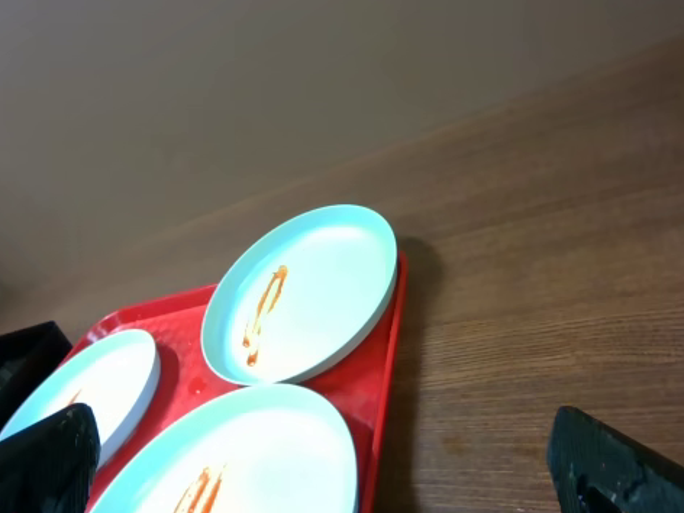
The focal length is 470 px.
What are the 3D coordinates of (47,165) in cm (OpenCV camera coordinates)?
(-46.7, -14.3, 72.0)

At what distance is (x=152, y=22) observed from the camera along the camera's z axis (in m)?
0.550

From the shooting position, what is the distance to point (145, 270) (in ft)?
2.159

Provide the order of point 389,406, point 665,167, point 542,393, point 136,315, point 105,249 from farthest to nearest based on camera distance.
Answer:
point 105,249 > point 136,315 > point 665,167 > point 389,406 > point 542,393

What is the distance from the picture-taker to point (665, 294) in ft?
0.868

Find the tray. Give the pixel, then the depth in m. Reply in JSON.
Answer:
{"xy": [393, 336], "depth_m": 0.312}

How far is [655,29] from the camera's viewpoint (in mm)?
477

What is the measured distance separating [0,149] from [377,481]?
78.4cm

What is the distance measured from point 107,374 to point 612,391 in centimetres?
44.1

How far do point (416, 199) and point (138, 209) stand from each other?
48.7 centimetres

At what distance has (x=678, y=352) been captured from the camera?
9.34 inches

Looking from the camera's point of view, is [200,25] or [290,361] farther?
[200,25]

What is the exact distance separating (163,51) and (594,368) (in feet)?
1.878

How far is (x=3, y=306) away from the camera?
0.859 m

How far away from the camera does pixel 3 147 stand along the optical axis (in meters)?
0.712

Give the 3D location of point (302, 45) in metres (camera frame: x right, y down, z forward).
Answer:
(-0.047, -0.244, 0.540)

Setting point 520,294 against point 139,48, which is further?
point 139,48

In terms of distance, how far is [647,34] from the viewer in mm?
480
